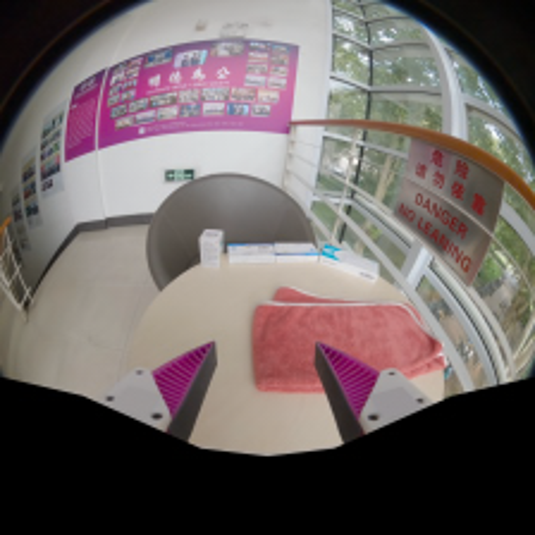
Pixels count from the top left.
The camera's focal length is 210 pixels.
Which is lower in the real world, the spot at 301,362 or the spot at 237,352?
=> The spot at 237,352 is lower.
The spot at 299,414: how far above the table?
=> Its height is 0.0 cm.
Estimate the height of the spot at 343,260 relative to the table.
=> It's 2.2 cm up.
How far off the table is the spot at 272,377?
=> Its height is 2.6 cm.
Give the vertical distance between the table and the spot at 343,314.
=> It's 2.8 cm up.
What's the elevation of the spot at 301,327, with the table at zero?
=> It's 3.0 cm up.
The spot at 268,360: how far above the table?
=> It's 2.4 cm up.
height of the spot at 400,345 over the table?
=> It's 2.3 cm up.
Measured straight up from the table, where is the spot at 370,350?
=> It's 2.2 cm up.
